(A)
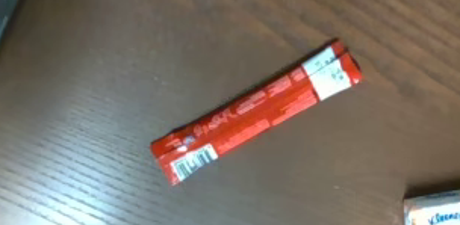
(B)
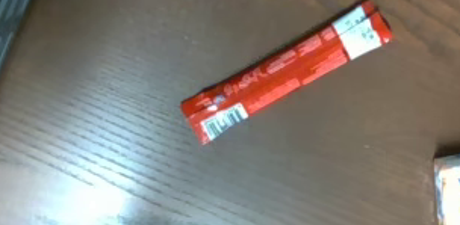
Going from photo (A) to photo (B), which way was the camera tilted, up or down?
down
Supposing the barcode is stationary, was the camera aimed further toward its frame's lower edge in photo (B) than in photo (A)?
yes
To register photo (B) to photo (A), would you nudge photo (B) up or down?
down
